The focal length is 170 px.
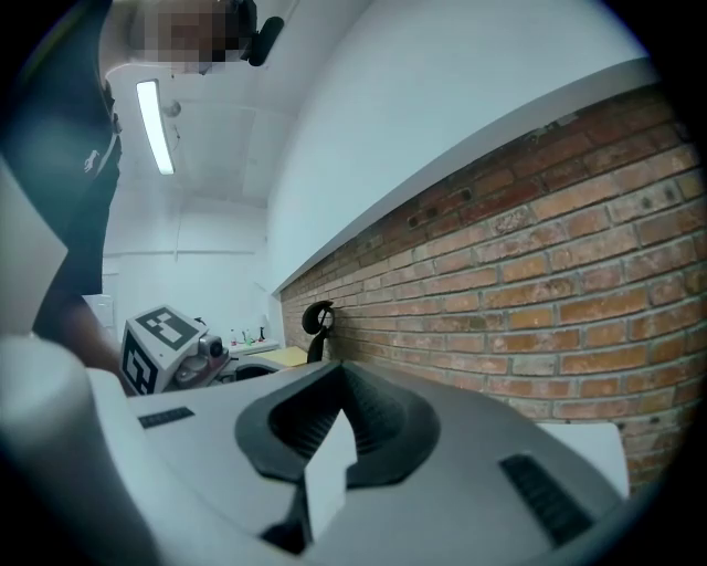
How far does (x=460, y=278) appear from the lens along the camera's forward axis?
41.0cm

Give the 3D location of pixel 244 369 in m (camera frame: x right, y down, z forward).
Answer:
(-0.126, 0.104, 0.164)

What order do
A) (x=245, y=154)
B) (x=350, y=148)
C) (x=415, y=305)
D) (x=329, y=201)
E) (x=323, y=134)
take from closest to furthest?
(x=415, y=305)
(x=350, y=148)
(x=329, y=201)
(x=323, y=134)
(x=245, y=154)

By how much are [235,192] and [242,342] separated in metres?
2.178

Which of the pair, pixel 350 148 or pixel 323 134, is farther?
pixel 323 134

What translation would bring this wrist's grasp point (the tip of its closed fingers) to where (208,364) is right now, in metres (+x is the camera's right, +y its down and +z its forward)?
(-0.139, 0.031, 0.022)

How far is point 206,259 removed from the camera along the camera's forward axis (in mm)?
1752

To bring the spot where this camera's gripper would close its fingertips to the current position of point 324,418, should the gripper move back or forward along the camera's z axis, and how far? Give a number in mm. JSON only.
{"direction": "back", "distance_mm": 20}

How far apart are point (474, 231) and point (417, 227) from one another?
0.188 meters

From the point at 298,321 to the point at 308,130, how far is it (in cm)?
162.4

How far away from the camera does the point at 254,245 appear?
7.208ft

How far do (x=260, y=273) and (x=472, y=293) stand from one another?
2396 millimetres

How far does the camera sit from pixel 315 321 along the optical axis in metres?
0.750

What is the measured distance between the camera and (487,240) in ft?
1.132

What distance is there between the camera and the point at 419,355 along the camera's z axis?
512 millimetres

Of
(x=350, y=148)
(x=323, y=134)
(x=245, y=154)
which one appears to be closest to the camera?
(x=350, y=148)

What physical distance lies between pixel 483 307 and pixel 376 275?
0.415m

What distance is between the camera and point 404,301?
22.40 inches

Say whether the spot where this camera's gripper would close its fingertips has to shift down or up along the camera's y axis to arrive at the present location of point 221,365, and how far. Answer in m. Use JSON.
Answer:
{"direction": "down", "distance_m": 0.040}

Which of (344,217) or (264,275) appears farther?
(264,275)

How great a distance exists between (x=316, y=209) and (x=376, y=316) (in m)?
0.627

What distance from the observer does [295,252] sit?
44.74 inches

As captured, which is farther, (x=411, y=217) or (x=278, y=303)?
(x=278, y=303)

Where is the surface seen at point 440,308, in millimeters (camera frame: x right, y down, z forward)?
(264, 81, 460)

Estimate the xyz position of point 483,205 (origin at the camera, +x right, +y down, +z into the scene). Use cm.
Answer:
(34.1, -19.9, 34.4)

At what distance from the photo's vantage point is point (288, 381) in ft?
0.271

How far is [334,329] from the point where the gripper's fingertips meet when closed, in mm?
914
